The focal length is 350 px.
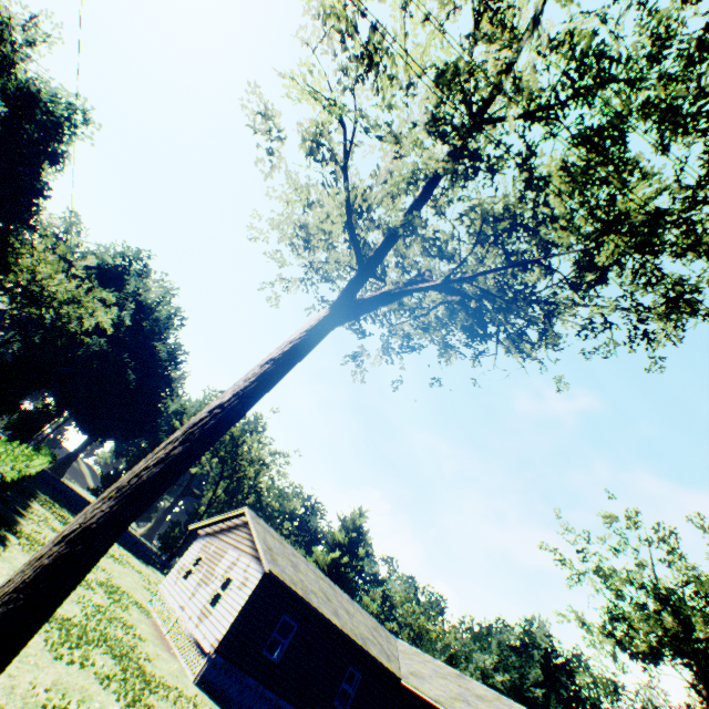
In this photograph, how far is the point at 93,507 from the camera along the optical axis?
4871 millimetres

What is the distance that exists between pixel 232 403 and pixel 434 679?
22.4 metres

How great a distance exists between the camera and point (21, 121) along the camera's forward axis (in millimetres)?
44344

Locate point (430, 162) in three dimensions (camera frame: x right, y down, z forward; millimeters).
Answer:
(1636, -4145, 7645)

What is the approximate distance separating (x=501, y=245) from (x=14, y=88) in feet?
223

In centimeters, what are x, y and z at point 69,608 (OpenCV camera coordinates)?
(-956, 852, 1188)

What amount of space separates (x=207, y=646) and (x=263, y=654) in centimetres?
248

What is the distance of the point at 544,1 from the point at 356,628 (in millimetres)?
25623

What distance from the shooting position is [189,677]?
14.3m

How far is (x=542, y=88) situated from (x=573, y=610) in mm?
36376

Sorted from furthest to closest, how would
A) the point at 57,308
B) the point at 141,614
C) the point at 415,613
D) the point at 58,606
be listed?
the point at 415,613 → the point at 57,308 → the point at 141,614 → the point at 58,606

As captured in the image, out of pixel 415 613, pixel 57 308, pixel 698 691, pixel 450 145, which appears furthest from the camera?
pixel 415 613

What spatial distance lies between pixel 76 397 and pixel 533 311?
6419 centimetres

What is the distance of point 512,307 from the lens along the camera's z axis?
11367mm

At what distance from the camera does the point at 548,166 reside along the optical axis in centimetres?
1083

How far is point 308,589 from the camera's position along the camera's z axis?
17531 millimetres

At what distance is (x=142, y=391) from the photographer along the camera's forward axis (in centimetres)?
5684

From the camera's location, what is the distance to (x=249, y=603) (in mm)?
15766

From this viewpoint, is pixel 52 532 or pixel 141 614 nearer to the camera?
pixel 141 614

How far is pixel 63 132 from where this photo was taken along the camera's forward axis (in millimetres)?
53156

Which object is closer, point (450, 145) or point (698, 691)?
point (450, 145)

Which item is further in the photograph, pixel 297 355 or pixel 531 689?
pixel 531 689

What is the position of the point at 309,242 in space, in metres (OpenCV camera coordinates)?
(-0.90, -2.26, 7.11)
